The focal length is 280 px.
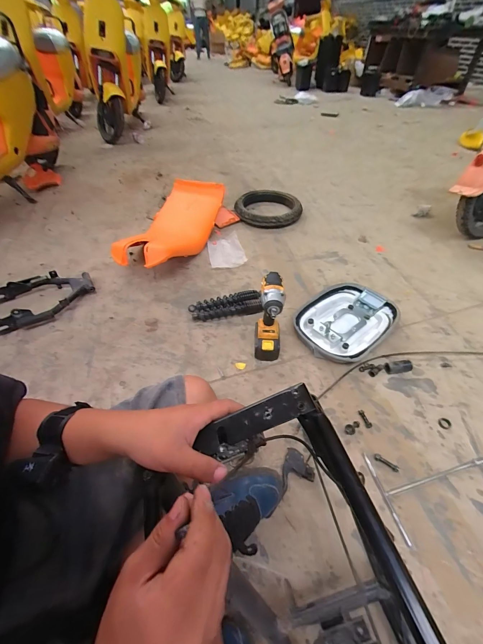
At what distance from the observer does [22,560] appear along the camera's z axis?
0.34m

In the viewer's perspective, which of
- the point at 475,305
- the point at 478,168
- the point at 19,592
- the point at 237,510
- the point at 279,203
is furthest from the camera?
the point at 279,203

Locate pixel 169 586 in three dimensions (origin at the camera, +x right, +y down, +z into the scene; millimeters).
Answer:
(-46, 170, 181)

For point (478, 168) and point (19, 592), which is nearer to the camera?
point (19, 592)

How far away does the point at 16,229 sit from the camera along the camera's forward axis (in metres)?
1.37

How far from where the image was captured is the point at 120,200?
1602mm

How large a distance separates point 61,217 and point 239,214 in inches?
36.17

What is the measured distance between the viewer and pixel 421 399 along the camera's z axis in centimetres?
81.3

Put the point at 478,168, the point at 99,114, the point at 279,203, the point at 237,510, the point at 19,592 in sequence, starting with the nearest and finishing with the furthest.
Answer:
1. the point at 19,592
2. the point at 237,510
3. the point at 478,168
4. the point at 279,203
5. the point at 99,114

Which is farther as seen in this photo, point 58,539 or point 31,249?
point 31,249

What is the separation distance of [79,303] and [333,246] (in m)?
1.14

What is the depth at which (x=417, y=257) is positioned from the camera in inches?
51.01

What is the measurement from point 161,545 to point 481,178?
1.65 metres

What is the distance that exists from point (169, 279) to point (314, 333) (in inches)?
25.12

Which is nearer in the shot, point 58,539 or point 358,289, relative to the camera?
point 58,539

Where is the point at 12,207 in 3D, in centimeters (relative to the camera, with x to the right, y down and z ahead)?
(-126.3, -63.1, 155.3)

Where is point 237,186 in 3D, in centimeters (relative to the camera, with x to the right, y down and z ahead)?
(-2.8, -93.1, 193.2)

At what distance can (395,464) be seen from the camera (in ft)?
2.25

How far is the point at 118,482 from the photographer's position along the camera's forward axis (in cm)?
42.0

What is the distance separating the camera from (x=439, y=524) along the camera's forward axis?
1.978 feet

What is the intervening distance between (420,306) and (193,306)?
868 millimetres

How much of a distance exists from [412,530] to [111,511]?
604 mm

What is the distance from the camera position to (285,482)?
0.64 m
